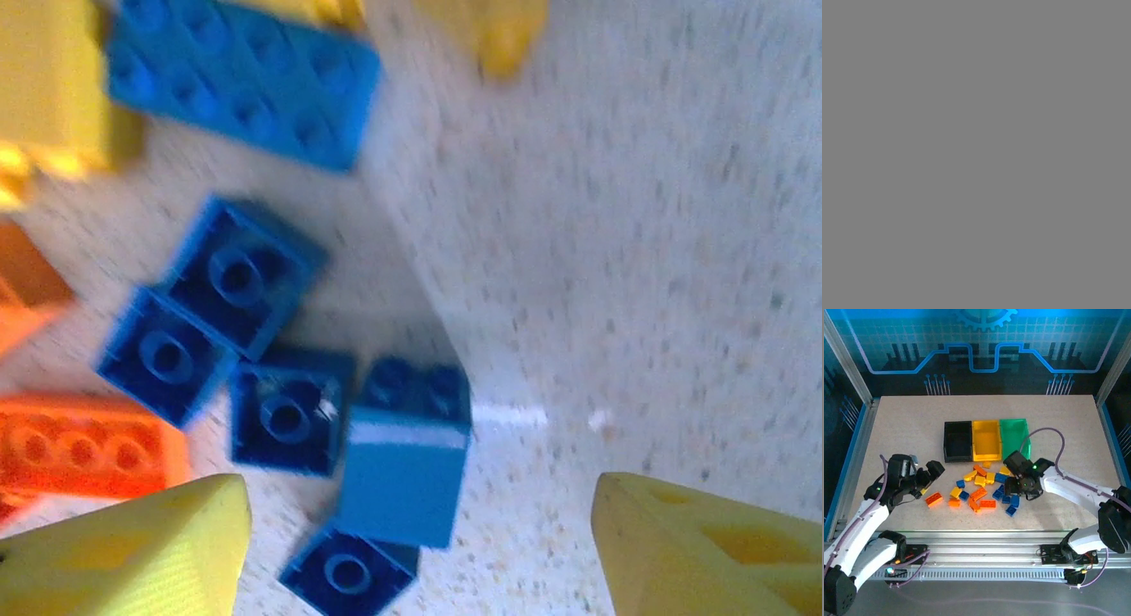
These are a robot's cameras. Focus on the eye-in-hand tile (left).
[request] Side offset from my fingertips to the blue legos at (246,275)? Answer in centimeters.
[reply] Left: 4.7cm.
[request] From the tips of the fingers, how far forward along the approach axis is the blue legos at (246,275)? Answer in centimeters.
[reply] 5.9cm.
